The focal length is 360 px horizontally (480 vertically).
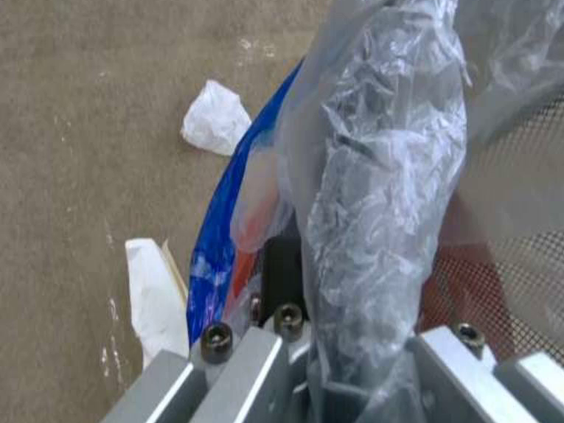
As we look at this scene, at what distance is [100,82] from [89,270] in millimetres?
203

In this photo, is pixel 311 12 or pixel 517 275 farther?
pixel 311 12

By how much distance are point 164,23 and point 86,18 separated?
10.8 cm

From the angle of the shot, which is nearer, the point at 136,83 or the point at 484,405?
the point at 484,405

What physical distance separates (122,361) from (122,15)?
1.245ft

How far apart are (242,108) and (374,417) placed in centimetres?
51.9

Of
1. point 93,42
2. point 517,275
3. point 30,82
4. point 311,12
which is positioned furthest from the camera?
point 311,12

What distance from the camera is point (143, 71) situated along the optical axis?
0.532 meters

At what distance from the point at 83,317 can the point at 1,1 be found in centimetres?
34.0

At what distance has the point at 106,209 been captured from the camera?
1.467 ft

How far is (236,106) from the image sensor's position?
55.6 cm

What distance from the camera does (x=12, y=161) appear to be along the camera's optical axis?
1.389ft

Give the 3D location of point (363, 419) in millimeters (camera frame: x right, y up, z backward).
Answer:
(19, -36, -82)

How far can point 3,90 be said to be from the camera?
44.6 cm

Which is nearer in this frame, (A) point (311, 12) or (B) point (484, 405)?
(B) point (484, 405)

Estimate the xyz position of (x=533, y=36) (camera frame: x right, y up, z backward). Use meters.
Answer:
(0.091, 0.047, -0.131)

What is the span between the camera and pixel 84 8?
1.731 feet

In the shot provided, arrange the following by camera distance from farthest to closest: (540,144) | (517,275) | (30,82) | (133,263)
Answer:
1. (30,82)
2. (133,263)
3. (517,275)
4. (540,144)

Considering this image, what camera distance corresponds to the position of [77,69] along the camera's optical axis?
0.493 meters

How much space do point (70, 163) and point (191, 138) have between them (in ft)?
0.492

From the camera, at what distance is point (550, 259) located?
0.195 m

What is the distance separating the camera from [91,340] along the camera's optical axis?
1.285 feet

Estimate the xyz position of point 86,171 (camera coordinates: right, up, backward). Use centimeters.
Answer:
(-24.2, 3.7, -45.4)
